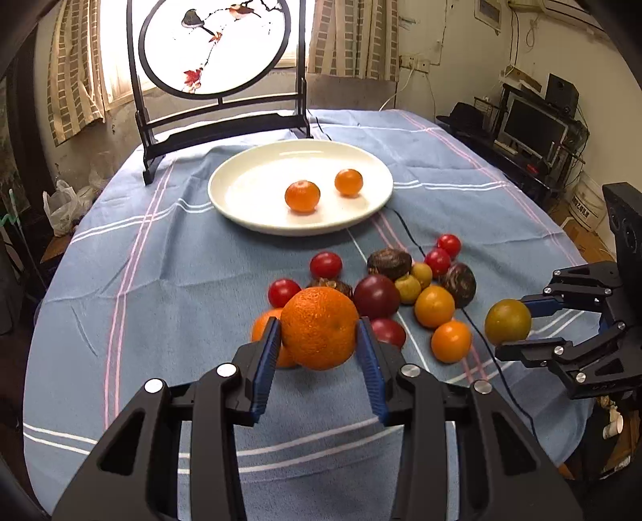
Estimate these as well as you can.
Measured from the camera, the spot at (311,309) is 0.12 m away.
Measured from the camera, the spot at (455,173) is 0.43 m away.
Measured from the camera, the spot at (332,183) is 0.35 m away.
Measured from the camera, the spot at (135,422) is 0.05 m away.
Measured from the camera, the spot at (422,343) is 0.19 m away.
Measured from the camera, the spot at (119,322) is 0.19 m away.
